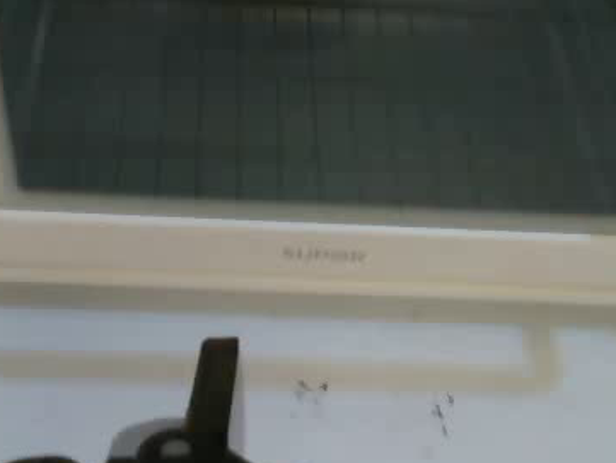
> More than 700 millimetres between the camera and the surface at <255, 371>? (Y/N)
N
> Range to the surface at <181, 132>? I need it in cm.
52.1 centimetres
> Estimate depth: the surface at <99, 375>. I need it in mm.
553 millimetres
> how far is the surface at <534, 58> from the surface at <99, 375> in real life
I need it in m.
0.278 metres
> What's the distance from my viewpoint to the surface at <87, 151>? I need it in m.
0.508 metres
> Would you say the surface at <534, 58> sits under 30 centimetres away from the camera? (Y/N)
N
